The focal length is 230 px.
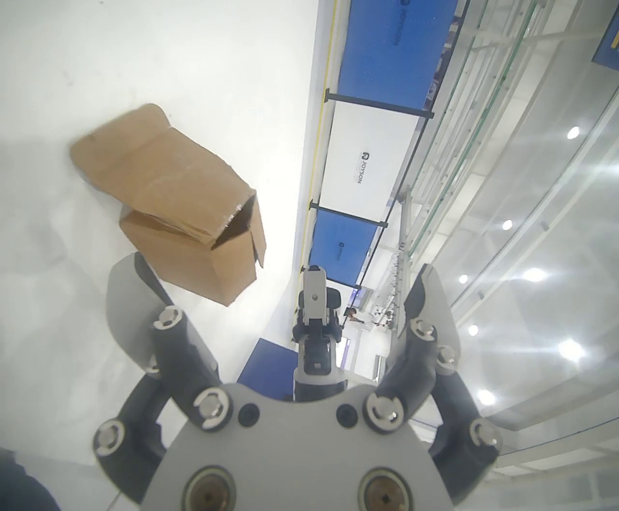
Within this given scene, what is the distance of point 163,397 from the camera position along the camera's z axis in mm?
79

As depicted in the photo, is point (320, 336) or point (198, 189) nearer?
point (198, 189)

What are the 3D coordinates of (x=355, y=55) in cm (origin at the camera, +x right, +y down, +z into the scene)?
(58.4, -211.3, 235.7)

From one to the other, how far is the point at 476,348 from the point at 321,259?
13.299ft

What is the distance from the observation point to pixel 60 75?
10.8cm

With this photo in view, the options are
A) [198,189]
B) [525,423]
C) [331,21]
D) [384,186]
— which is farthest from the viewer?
[525,423]

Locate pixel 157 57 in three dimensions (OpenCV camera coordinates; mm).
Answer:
(-103, -143, 157)

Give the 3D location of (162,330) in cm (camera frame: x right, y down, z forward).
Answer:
(-4.8, 2.6, 7.8)

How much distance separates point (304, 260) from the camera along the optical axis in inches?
171.36

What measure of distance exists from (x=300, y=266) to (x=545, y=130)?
14.983 feet

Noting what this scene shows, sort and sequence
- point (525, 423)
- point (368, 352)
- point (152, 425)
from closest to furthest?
point (152, 425) → point (525, 423) → point (368, 352)

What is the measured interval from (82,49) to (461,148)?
615.3 cm

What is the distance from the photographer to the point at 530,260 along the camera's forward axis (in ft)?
12.464

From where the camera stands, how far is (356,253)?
145.11 inches

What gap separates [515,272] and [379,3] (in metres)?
4.611

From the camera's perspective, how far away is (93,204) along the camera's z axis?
15.1cm

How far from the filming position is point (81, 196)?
141mm

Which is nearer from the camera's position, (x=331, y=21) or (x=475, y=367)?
(x=331, y=21)

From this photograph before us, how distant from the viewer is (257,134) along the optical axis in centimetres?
32.6

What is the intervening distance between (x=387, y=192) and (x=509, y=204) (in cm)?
300.2

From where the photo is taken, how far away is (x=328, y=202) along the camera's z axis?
3400 millimetres

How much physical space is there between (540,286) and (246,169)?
5.270 metres

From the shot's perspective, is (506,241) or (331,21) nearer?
(331,21)
